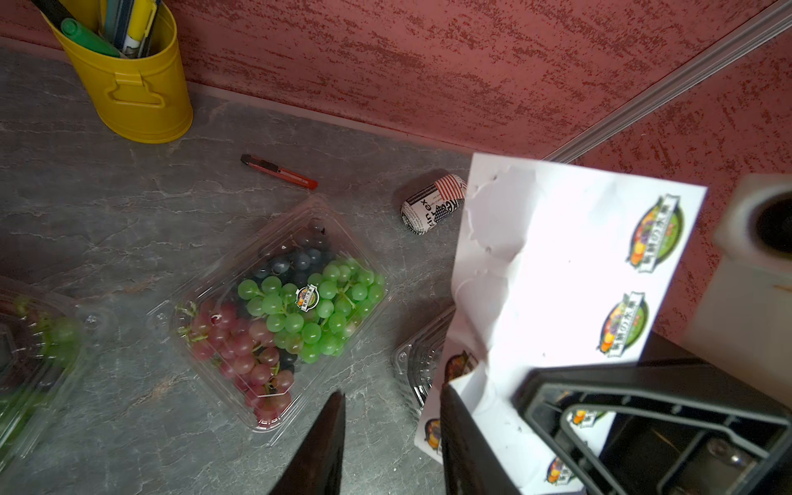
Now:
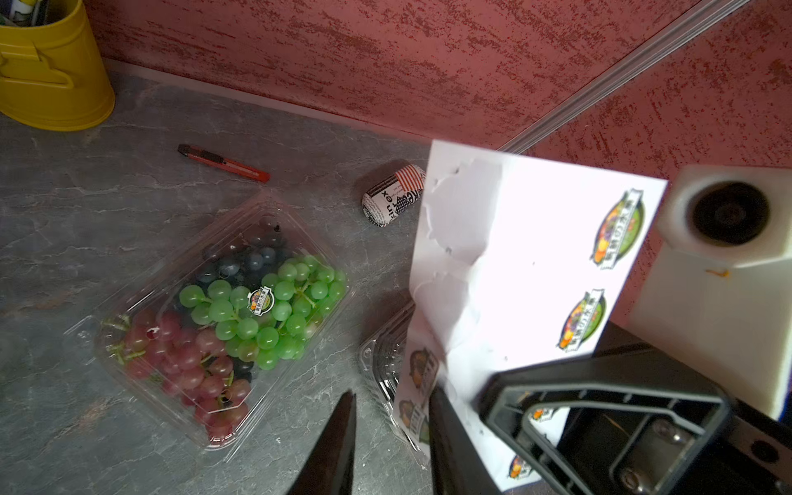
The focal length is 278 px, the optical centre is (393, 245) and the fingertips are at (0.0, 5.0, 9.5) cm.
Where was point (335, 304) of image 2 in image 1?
[374, 306]
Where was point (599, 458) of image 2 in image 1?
[646, 473]
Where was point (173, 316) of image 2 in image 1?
[230, 306]
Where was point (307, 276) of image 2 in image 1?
[348, 277]
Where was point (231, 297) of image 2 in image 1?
[281, 293]
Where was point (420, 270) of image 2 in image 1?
[462, 269]
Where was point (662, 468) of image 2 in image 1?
[718, 490]
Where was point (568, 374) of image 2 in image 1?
[610, 378]
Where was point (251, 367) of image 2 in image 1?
[294, 360]
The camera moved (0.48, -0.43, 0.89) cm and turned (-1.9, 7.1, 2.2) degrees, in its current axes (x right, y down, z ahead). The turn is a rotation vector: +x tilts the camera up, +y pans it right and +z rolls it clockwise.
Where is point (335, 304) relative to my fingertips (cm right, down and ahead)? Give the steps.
In image 1: (374, 306)
Lens distortion: small
Corrected for the turn = (374, 306) rotated by (1.9, -7.1, -2.2) degrees = (341, 299)
Parallax in x = 341 - 335 = 6 px, too small to triangulate
Estimated depth ≈ 30.3 cm
Right of the camera ≈ -6.2 cm
Down from the camera ≈ 6.0 cm
Offset = (right, down, depth) - fingertips = (-6.2, 6.0, 30.3) - (0.0, 5.0, 9.5) = (-6.2, 1.0, 20.8) cm
Is that point where the fingertips would close? no
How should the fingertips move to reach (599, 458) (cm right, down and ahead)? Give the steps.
In image 1: (646, 473)
Lens distortion: small
Corrected for the turn = (646, 473) rotated by (1.9, -7.1, -2.2) degrees = (591, 429)
Parallax in y = 429 - 458 = -29 px
Pixels from centre = 429 - 245 = 184 px
Depth = (focal length * move down - pixels from centre * move ahead) / parallax = (278 * (-0.43) - 184 * 0.89) / (-29) = (-119.54 - 163.76) / (-29) = -283.3 / (-29) = 9.8 cm
Right of the camera ≈ 7.3 cm
Down from the camera ≈ 7.0 cm
Offset = (right, down, depth) - fingertips = (7.3, 7.0, 9.8) - (0.0, 5.0, 9.5) = (7.3, 2.0, 0.3) cm
Is that point where the fingertips would close? no
